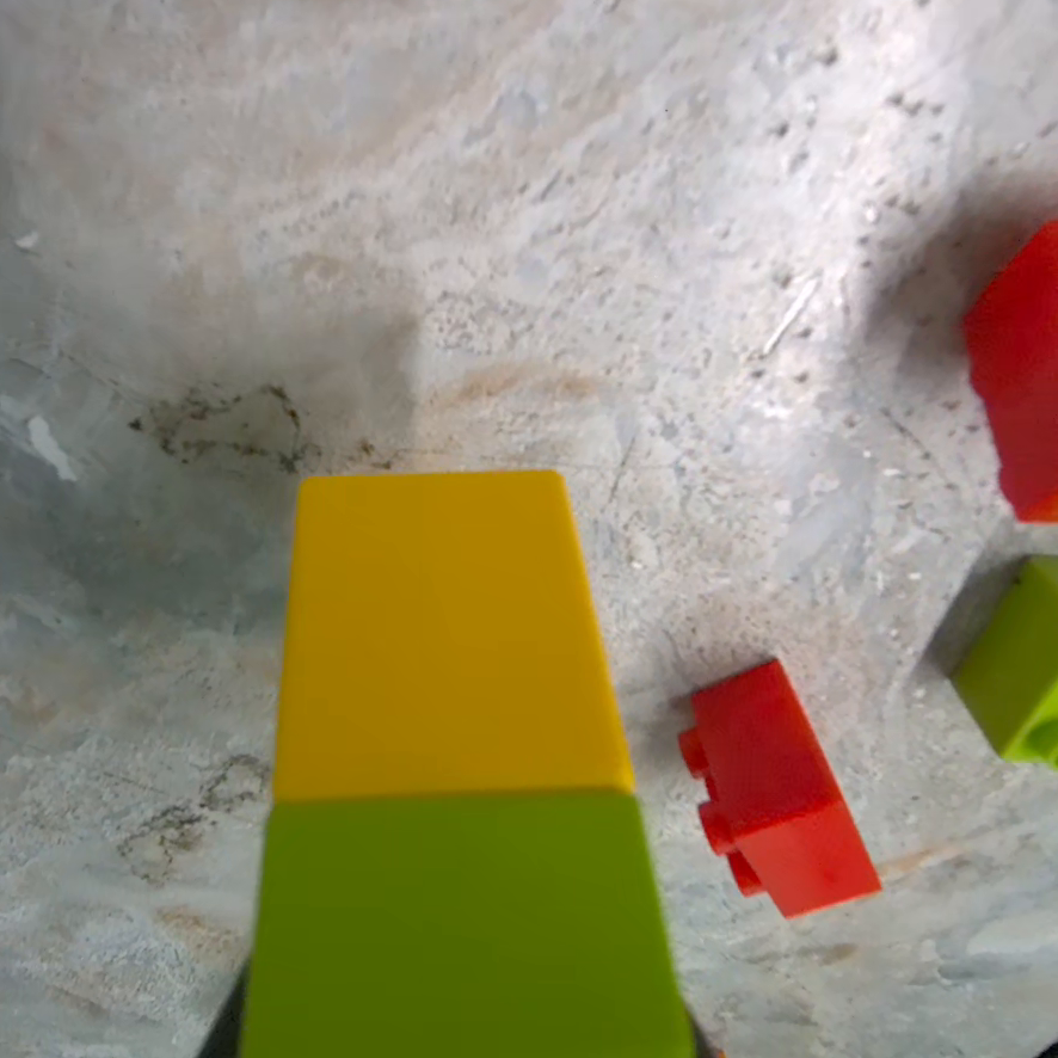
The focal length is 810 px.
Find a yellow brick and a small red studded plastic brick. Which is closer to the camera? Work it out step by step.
Yellow brick: at (449, 686), depth ≈ 7.4 cm
Small red studded plastic brick: at (775, 816), depth ≈ 14.0 cm
Comparison: 7.4 < 14.0
Closer: yellow brick
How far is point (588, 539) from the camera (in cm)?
14.1
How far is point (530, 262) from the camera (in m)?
0.111
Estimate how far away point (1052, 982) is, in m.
0.260
